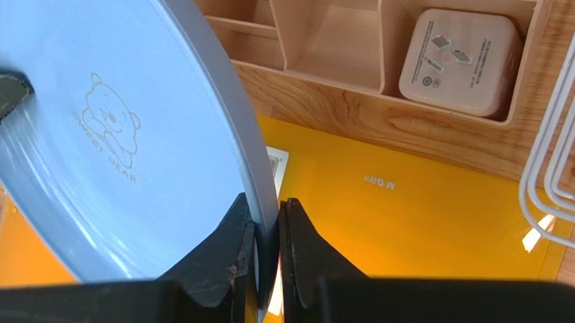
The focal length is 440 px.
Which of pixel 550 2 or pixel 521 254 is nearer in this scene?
pixel 550 2

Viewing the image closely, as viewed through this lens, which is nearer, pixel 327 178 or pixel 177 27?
pixel 177 27

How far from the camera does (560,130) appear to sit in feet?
0.95

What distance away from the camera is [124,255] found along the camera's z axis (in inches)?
8.53

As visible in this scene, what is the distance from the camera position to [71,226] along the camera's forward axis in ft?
0.76

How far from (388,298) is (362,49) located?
1.033 feet

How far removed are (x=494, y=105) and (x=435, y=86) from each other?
35mm

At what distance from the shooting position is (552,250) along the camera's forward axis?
11.55 inches

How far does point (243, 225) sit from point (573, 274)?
0.27 m

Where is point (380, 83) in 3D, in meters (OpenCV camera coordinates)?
(0.067, -0.057, 0.322)

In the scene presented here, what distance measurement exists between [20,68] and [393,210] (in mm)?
261

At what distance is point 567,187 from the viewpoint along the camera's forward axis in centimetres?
29.0

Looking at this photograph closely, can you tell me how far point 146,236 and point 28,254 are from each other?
1.522ft

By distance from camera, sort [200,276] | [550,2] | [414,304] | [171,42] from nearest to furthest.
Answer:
[414,304], [200,276], [171,42], [550,2]

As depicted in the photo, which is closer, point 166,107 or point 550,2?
point 166,107

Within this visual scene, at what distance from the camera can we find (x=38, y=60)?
191 mm

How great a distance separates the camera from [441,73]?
0.27 m

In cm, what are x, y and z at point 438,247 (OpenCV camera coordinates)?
(10.9, 6.2, 32.6)

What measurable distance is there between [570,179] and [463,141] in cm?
6.9

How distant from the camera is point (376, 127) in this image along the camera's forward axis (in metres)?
0.35

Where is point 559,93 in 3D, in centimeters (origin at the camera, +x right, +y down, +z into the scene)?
(11.8, -2.9, 19.4)

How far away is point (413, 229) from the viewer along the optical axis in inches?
13.15

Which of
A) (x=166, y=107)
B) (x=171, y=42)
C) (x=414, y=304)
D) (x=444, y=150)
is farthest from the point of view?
(x=444, y=150)
